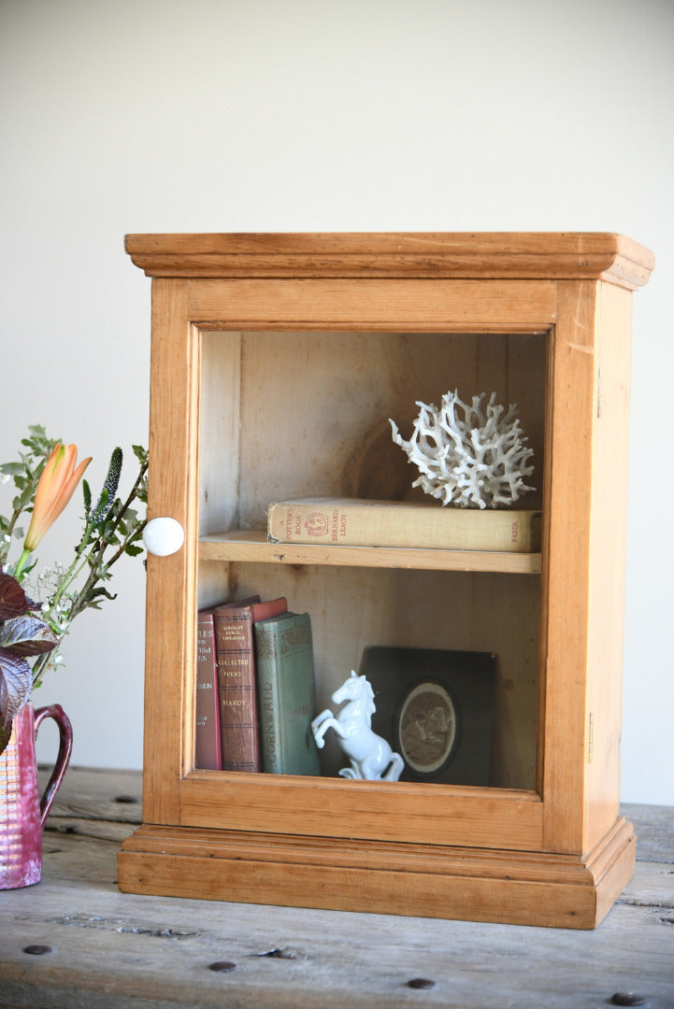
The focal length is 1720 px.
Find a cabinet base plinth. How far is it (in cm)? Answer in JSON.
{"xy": [380, 873], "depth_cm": 137.8}
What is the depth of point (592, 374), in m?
1.350
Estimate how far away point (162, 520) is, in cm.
140.2
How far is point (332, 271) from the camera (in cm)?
138.0
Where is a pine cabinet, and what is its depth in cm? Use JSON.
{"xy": [321, 425], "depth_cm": 148.8}
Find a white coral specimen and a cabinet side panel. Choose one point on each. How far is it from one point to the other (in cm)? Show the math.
White coral specimen: pixel (468, 452), depth: about 143.2 cm
Cabinet side panel: pixel (606, 558), depth: about 141.3 cm
Difference across the image: about 14.1 cm
Depth difference = 143.2 - 141.3 = 1.9 cm
Total distance = sqrt(difference across the image^2 + depth difference^2) = sqrt(14.1^2 + 1.9^2) = 14.2 cm
